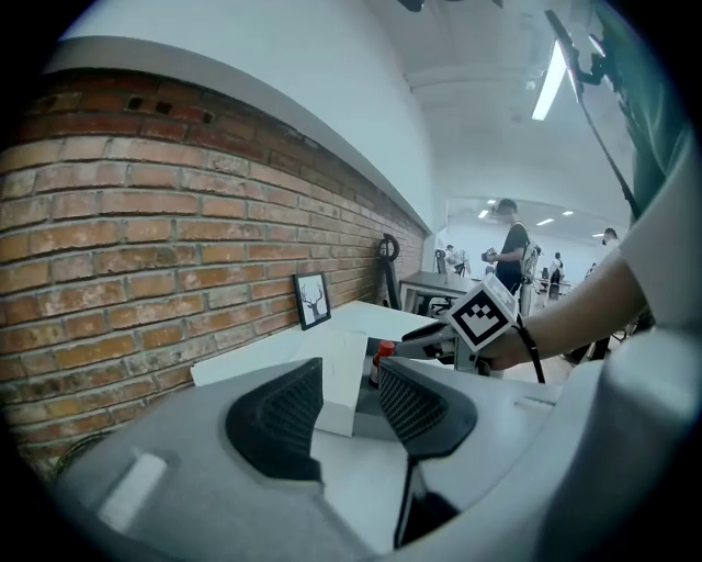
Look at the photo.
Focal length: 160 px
<question>Let me know the depth of the spot at pixel <412, 298>.
1: 3.0 meters
2: 1.8 meters</question>
<answer>2</answer>
<question>Between the spot at pixel <404, 289> and the spot at pixel <287, 223>, which is at greater depth?
1: the spot at pixel <404, 289>
2: the spot at pixel <287, 223></question>
<answer>1</answer>
<question>Distance from camera to the spot at pixel <430, 374>: does it exceed 0.16 meters?
1: No
2: Yes</question>
<answer>1</answer>
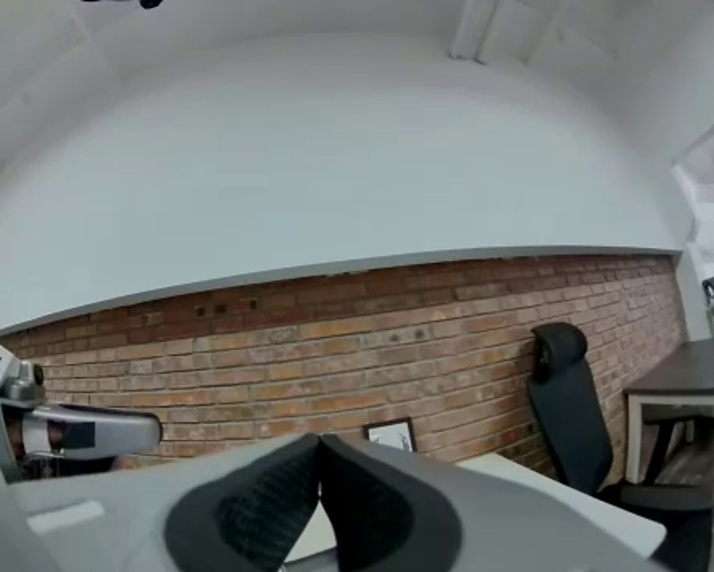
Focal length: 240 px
<question>Let me know the depth of the spot at pixel <168, 147>.
1: 0.5 meters
2: 0.8 meters
3: 1.2 meters</question>
<answer>2</answer>
<question>Between the spot at pixel <278, 155> and the spot at pixel <231, 231>, which is at greater depth?
1: the spot at pixel <278, 155>
2: the spot at pixel <231, 231></question>
<answer>1</answer>
<question>Distance from camera to the spot at pixel <489, 260>: does it exceed 0.4 meters?
1: Yes
2: No</question>
<answer>1</answer>
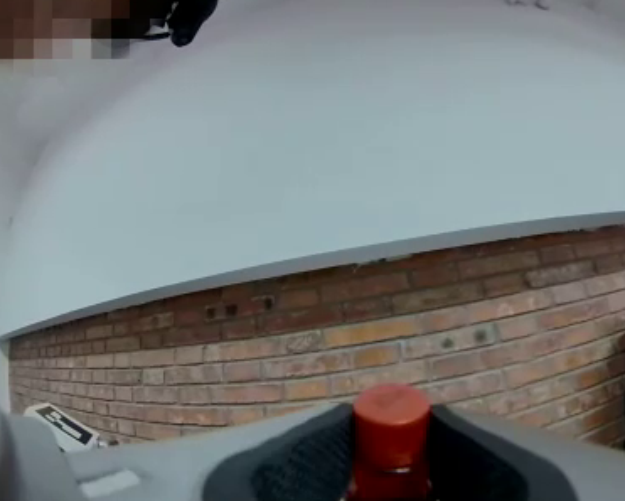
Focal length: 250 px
<question>Let me know the depth of the spot at pixel <322, 329>.
1: 0.9 meters
2: 0.6 meters</question>
<answer>2</answer>
<question>Between the spot at pixel <568, 407> and the spot at pixel <216, 397>, which is at greater depth?
1: the spot at pixel <568, 407>
2: the spot at pixel <216, 397></question>
<answer>2</answer>
<question>Distance from camera to the spot at pixel <213, 419>: does it exceed 0.85 meters?
1: Yes
2: No</question>
<answer>2</answer>
